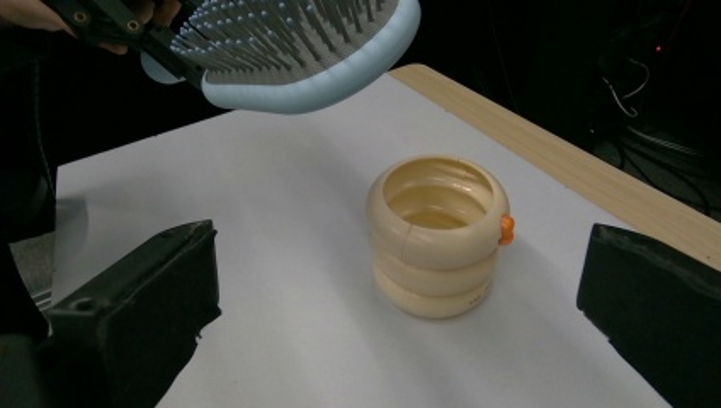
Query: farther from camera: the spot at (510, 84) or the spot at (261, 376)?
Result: the spot at (510, 84)
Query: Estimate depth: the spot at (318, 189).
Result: 42.9cm
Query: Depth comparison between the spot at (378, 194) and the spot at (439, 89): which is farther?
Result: the spot at (439, 89)
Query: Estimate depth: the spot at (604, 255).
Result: 8.0cm
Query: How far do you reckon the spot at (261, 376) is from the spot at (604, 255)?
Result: 26.4cm
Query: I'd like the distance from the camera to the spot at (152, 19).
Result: 23.9cm
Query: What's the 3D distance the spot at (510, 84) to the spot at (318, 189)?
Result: 128.3cm
